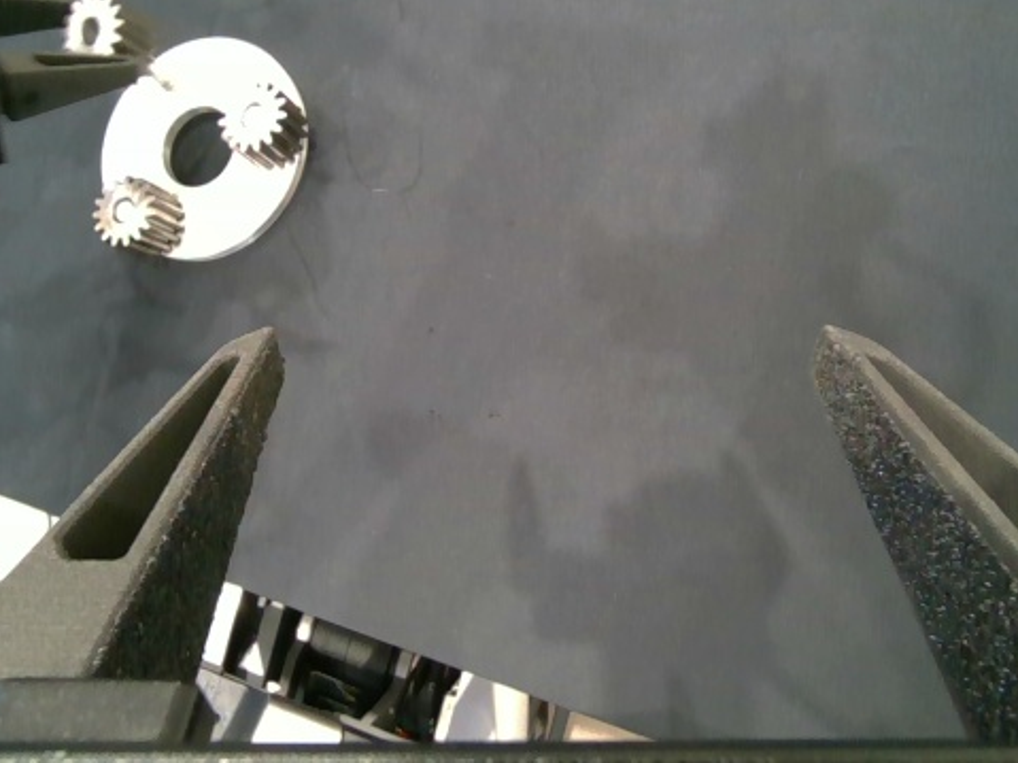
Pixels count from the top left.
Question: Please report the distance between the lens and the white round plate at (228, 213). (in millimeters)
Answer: 403

